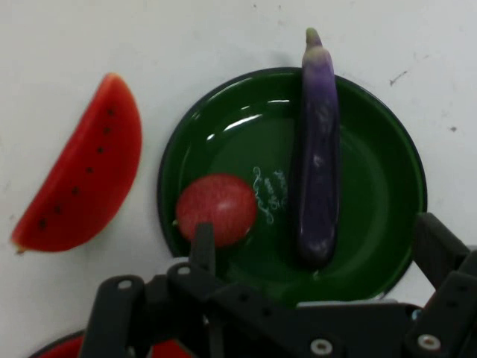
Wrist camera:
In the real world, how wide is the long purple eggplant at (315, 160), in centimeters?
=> 3.6 centimeters.
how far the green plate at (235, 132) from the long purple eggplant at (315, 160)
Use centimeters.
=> 9.1 centimeters.
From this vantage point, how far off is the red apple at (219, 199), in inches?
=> 13.5 inches.
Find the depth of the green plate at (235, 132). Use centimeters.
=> 41.3 centimeters.
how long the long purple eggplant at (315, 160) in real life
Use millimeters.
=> 185 millimeters.
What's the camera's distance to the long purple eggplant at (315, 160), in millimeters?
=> 353 millimeters.
